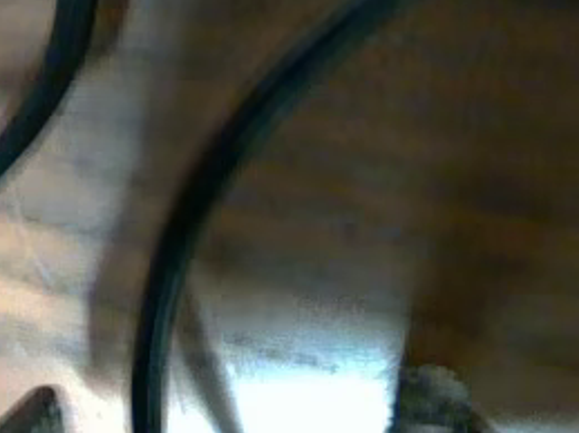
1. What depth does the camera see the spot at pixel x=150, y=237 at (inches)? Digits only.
3.9
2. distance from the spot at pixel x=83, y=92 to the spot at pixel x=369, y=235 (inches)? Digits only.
1.6
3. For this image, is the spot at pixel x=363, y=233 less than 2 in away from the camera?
no
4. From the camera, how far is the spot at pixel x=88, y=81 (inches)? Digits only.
3.6
